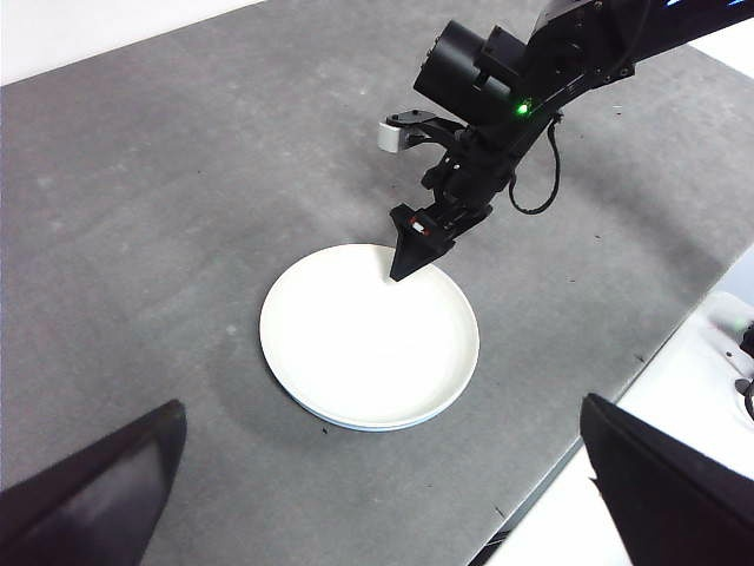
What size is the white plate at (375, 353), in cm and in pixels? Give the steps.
True span ≈ 20.6 cm
Opposite edges: (266, 297), (468, 379)
Apparent span = sqrt((468 - 266)^2 + (379 - 297)^2) = 218 px
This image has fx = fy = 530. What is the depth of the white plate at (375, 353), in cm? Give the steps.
Depth = focal length * true span / apparent span = 530 * 20.6 / 218 = 50.1 cm
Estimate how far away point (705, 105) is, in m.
0.81
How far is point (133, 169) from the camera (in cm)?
62.7
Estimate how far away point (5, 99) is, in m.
0.68
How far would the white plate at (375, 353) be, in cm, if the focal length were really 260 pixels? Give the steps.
Depth = focal length * true span / apparent span = 260 * 20.6 / 218 = 24.6 cm
